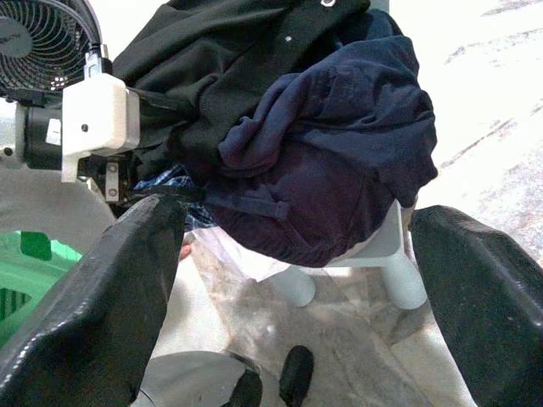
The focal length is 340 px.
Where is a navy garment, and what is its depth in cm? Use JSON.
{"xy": [336, 142], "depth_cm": 29.0}
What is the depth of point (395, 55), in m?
0.34
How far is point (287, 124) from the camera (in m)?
0.29
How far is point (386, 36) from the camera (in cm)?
35.3
